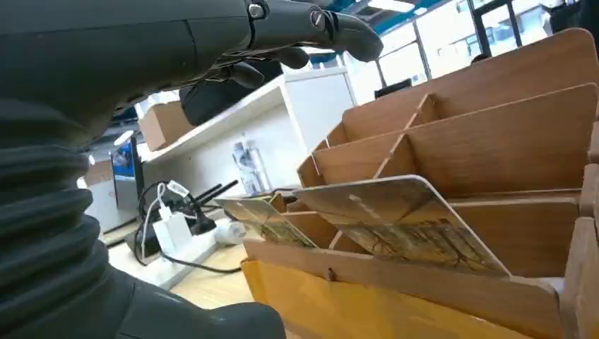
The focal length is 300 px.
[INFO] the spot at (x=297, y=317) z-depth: 0.186 m
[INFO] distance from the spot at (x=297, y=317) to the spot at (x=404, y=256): 0.103 m
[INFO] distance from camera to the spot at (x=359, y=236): 0.114 m
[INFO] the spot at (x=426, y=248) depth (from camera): 0.097 m
